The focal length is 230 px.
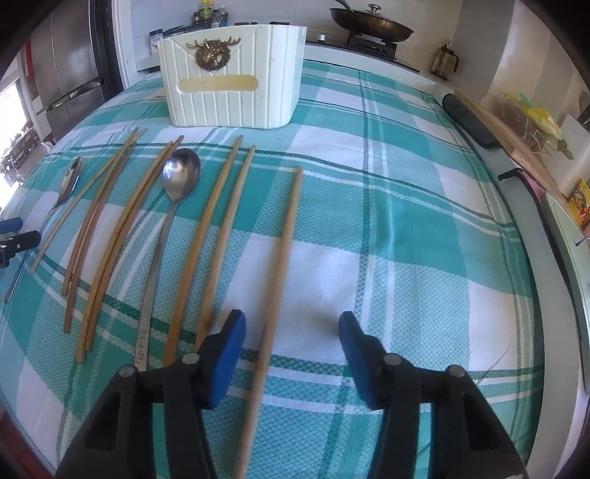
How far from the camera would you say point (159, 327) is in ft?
0.373

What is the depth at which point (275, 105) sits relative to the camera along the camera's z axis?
0.664 ft

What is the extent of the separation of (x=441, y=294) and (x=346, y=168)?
0.458ft

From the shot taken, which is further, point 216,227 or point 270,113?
point 270,113

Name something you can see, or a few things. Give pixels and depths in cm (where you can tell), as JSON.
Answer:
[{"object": "pan", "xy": [372, 22]}, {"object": "long-handled spoon", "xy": [173, 206], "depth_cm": 15.9}, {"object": "wooden board", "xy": [516, 143]}, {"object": "cream utensil holder", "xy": [235, 78], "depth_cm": 17.2}, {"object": "single chopstick", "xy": [281, 265], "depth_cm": 14.2}]

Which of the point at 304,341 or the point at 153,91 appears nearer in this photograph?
the point at 304,341

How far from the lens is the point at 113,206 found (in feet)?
0.517

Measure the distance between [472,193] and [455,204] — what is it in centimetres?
5.6

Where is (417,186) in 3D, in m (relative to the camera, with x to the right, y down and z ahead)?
(0.129, -0.070, 0.198)

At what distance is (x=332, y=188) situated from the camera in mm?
185

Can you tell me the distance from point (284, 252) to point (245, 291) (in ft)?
0.117

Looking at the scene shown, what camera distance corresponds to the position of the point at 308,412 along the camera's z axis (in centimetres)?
9.8

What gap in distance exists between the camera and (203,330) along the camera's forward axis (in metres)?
0.116

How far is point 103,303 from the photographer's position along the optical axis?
114mm

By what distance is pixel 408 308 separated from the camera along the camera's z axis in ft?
0.436

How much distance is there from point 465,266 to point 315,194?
0.145 m

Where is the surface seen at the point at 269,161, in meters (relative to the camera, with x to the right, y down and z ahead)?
(-0.020, -0.086, 0.195)

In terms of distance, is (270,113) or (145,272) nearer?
(145,272)
